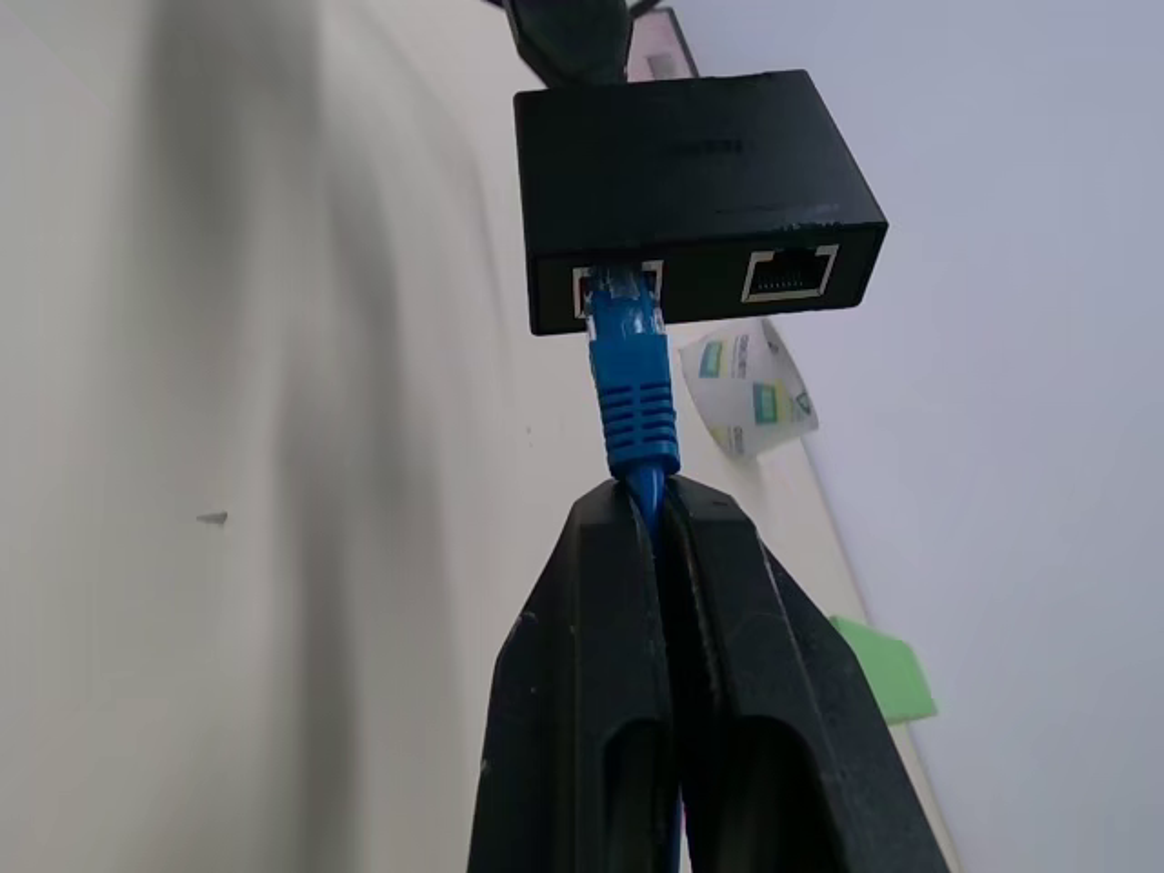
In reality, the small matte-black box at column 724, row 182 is 0.057 meters wide.
